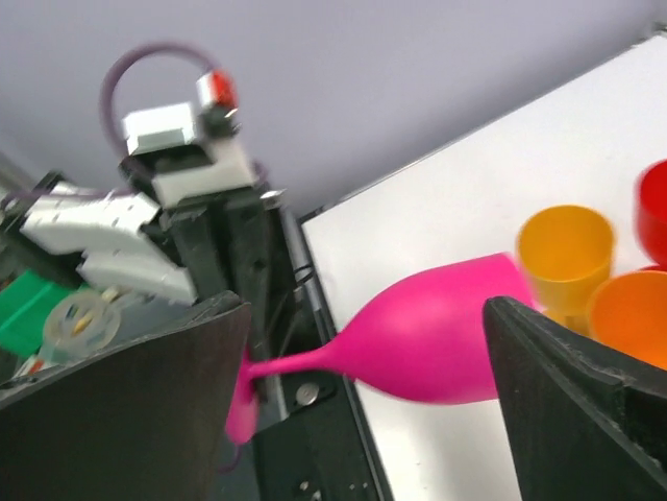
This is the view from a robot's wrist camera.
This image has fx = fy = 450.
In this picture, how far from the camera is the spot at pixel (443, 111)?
79 centimetres
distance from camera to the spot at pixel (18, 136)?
65 centimetres
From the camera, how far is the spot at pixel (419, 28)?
69 centimetres
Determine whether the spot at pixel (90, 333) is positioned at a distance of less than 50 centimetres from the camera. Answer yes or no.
no
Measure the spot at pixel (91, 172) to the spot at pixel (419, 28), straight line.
55 centimetres
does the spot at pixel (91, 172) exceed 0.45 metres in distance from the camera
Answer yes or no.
yes
